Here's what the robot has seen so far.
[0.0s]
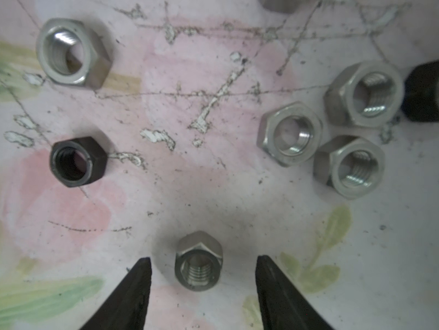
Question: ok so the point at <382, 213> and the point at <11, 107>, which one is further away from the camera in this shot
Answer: The point at <382, 213>.

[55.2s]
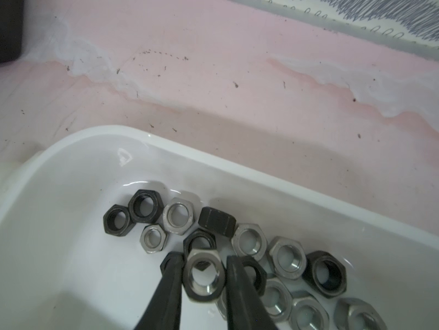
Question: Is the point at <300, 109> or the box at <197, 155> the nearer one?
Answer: The box at <197, 155>.

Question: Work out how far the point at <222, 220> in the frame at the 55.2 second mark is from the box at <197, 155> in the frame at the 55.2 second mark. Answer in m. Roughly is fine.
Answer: Roughly 0.05m.

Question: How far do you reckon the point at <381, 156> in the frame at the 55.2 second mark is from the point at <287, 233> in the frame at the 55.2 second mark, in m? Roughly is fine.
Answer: Roughly 0.11m.

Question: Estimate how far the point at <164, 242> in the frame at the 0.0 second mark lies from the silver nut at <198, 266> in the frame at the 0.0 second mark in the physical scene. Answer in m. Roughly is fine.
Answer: Roughly 0.02m.

